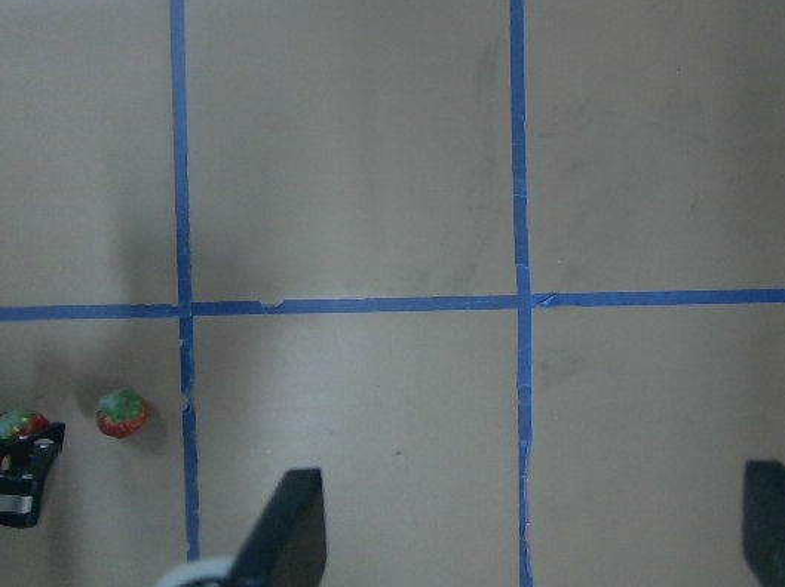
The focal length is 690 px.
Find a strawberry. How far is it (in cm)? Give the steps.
Location: (120, 412)
Opposite edges: (110, 392), (131, 433)
Span in pixels = √((131 − 110)² + (433 − 392)²) = 46 px
Real span ≈ 3.2 cm
Depth = focal length × real span / span in pixels = 690 × 3.2 / 46 = 48.0 cm
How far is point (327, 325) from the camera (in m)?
0.497
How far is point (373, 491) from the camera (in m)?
0.501
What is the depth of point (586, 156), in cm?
49.4
